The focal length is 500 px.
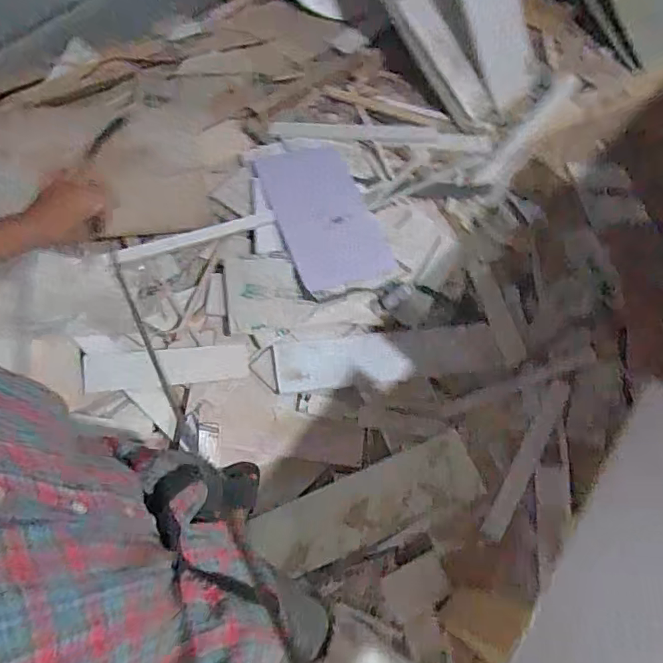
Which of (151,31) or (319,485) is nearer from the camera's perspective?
(319,485)

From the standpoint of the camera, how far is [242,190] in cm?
166.6

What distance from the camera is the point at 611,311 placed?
1.46 m

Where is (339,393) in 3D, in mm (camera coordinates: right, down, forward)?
(24, 178, 1439)

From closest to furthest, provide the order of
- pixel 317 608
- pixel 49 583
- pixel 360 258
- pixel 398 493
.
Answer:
pixel 49 583
pixel 317 608
pixel 398 493
pixel 360 258

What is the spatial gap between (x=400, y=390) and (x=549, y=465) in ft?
1.46

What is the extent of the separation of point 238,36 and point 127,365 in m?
1.28

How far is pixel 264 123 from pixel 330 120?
0.24 metres

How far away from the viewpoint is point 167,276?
1.57m

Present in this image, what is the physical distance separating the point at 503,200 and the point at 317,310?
0.75m

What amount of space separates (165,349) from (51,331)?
0.933ft

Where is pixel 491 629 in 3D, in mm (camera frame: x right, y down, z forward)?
(376, 701, 1182)

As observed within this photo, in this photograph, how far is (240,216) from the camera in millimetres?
1637

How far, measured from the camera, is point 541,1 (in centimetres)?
180.5

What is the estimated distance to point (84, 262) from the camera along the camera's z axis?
1403 mm

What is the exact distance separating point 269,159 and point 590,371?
3.958 feet

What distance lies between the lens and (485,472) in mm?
1373

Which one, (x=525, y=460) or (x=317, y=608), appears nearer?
(x=317, y=608)

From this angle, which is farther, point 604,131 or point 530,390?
point 604,131

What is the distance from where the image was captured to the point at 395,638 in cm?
122.5

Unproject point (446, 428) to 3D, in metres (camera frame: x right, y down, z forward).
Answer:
(0.325, 0.274, 1.423)

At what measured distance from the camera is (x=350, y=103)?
1.85 metres

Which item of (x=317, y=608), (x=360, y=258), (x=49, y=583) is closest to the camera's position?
(x=49, y=583)
